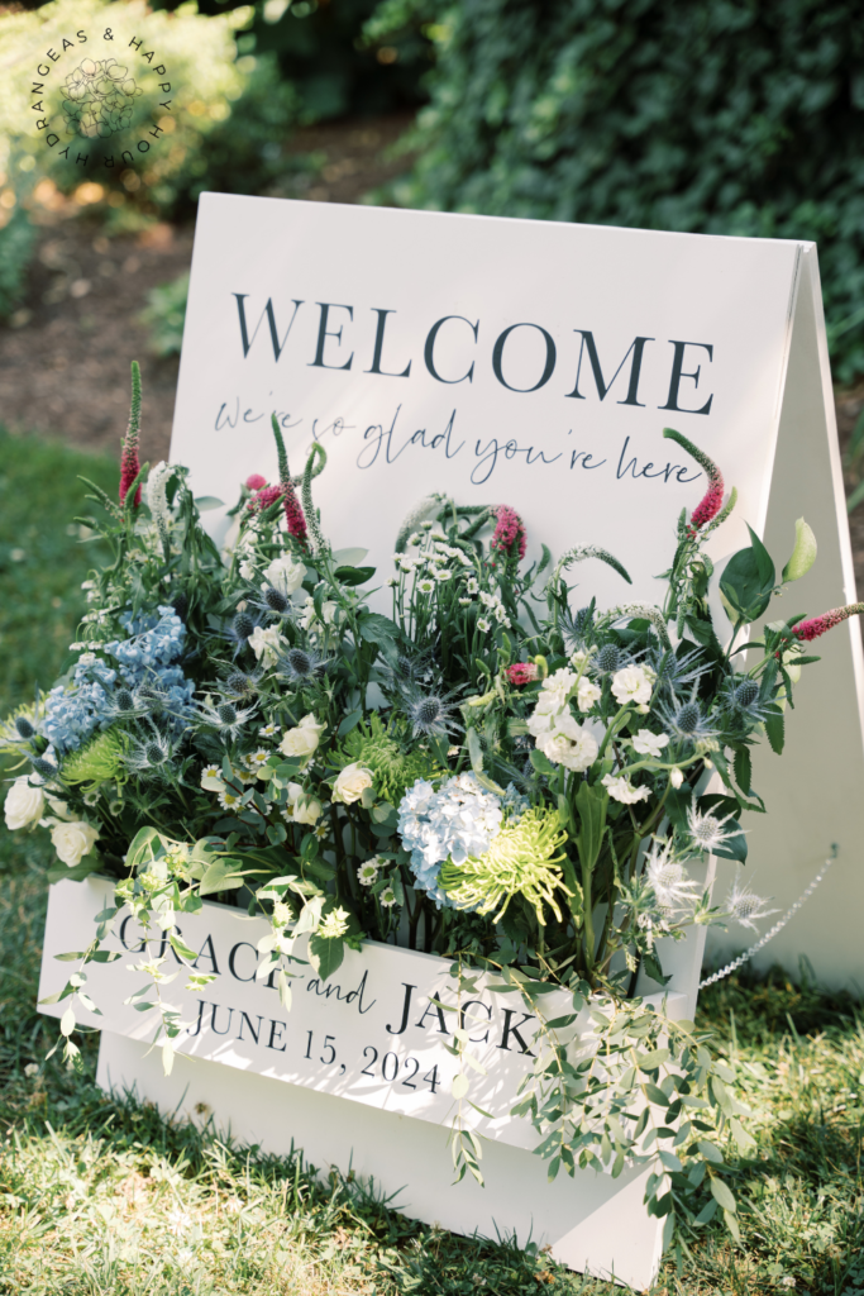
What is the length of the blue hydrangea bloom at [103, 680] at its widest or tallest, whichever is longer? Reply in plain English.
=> Probably 0.17 m.
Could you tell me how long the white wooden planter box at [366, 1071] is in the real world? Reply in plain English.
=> around 0.65 m
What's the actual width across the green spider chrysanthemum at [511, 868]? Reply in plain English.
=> The green spider chrysanthemum at [511, 868]: about 0.11 m.
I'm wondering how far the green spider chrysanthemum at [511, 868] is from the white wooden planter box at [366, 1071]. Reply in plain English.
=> 0.28 m
